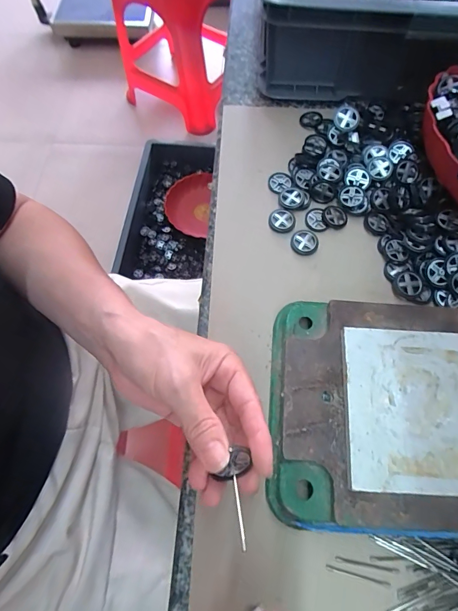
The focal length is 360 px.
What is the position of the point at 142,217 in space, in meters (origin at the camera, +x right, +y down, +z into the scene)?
(-0.270, -0.286, 1.154)

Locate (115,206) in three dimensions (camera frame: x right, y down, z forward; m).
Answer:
(-0.396, -0.359, 1.299)

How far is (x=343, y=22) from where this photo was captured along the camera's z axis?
320 mm

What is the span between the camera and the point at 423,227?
1.065 feet

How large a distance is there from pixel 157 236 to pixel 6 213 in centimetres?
77.8

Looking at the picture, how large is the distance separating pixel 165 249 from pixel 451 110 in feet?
2.980

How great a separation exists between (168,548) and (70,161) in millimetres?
1245

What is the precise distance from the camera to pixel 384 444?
0.247 meters

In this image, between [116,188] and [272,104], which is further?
[116,188]

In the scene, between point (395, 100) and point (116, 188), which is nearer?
point (395, 100)

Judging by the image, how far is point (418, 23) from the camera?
308mm

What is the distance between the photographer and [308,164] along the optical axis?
0.375 metres

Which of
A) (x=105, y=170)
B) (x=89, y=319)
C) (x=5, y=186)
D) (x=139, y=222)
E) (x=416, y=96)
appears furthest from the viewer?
(x=105, y=170)

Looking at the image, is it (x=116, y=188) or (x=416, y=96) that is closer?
(x=416, y=96)

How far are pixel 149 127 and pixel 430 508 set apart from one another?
4.707 feet

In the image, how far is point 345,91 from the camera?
16.17 inches

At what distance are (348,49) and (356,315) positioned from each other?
29.8 centimetres

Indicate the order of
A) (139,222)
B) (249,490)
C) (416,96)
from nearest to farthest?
(249,490)
(416,96)
(139,222)

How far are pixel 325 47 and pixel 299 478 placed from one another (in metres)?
0.418

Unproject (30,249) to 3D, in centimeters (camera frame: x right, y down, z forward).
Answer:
(-17.2, -5.3, 33.7)

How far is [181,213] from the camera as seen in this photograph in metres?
1.137

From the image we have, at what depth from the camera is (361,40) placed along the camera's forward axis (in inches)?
13.41

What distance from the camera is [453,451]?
9.57 inches
